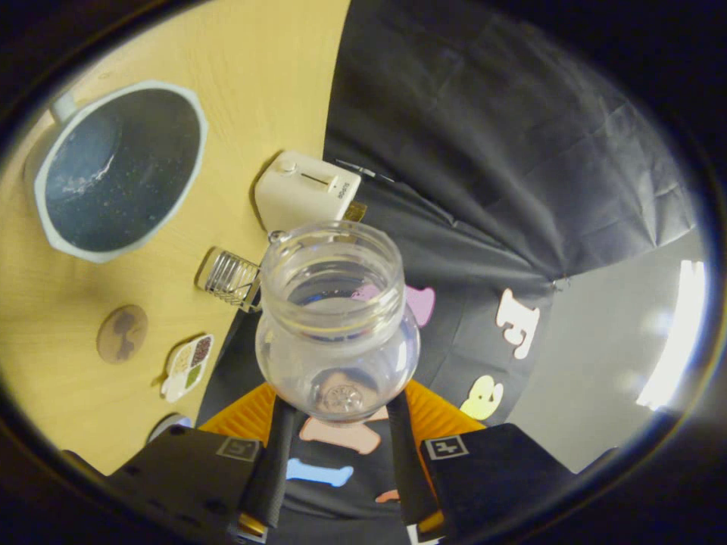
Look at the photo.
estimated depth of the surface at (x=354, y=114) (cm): 66.0
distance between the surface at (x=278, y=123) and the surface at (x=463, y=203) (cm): 78.9
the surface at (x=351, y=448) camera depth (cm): 64.1
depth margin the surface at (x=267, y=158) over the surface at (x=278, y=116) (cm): 6.6
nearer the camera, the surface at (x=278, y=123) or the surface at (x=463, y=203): surface at (x=278, y=123)
